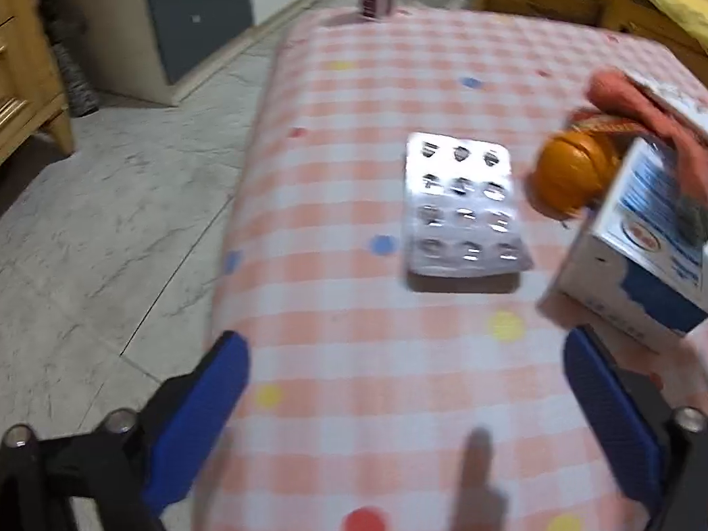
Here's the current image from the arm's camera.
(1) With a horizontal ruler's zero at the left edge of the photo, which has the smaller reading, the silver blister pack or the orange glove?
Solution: the silver blister pack
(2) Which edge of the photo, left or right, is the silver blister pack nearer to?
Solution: right
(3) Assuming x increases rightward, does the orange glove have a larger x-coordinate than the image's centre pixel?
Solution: yes
